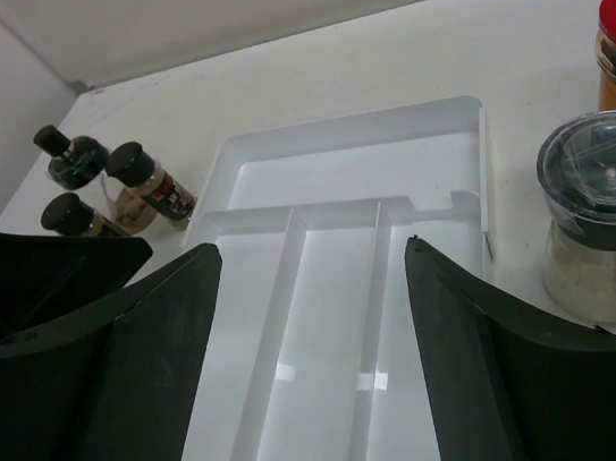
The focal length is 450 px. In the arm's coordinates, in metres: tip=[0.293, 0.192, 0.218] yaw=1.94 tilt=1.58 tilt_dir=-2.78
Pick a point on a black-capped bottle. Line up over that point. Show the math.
Black-capped bottle: pixel (132, 165)
Where the gripper would land: (442, 402)
Gap right in the image ≈ -0.228 m
Gap up in the image ≈ 0.206 m
Image right, in the arm's axes = (cos(yaw), sin(yaw)) = (cos(1.94), sin(1.94)) = (-0.361, 0.933)
Image up, in the arm's axes = (-sin(yaw), cos(yaw)) = (-0.933, -0.361)
Move = gap right × image right + gap up × image up = -0.228 × (-0.361, 0.933) + 0.206 × (-0.933, -0.361) = (-0.110, -0.287) m
Target = tip + move = (0.293, 0.192) + (-0.110, -0.287) = (0.183, -0.095) m
Distance to move = √((-0.110)² + (-0.287)²) = 0.307 m
Already lined up (within 0.02 m)? 0.307 ≥ 0.02, so no
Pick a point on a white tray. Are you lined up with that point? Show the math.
White tray: pixel (310, 208)
Where the gripper would land: (442, 402)
Gap right in the image ≈ -0.079 m
Gap up in the image ≈ 0.157 m
Image right, in the arm's axes = (cos(yaw), sin(yaw)) = (cos(1.94), sin(1.94)) = (-0.361, 0.933)
Image up, in the arm's axes = (-sin(yaw), cos(yaw)) = (-0.933, -0.361)
Move = gap right × image right + gap up × image up = -0.079 × (-0.361, 0.933) + 0.157 × (-0.933, -0.361) = (-0.118, -0.130) m
Target = tip + move = (0.293, 0.192) + (-0.118, -0.130) = (0.175, 0.062) m
Distance to move = √((-0.118)² + (-0.130)²) = 0.176 m
Lined up (within 0.02 m)? 0.176 ≥ 0.02, so no
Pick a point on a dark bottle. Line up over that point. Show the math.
Dark bottle: pixel (78, 158)
Where the gripper would land: (442, 402)
Gap right in the image ≈ -0.297 m
Gap up in the image ≈ 0.235 m
Image right, in the arm's axes = (cos(yaw), sin(yaw)) = (cos(1.94), sin(1.94)) = (-0.361, 0.933)
Image up, in the arm's axes = (-sin(yaw), cos(yaw)) = (-0.933, -0.361)
Move = gap right × image right + gap up × image up = -0.297 × (-0.361, 0.933) + 0.235 × (-0.933, -0.361) = (-0.112, -0.362) m
Target = tip + move = (0.293, 0.192) + (-0.112, -0.362) = (0.181, -0.170) m
Distance to move = √((-0.112)² + (-0.362)²) = 0.379 m
Already lined up (within 0.02 m)? 0.379 ≥ 0.02, so no
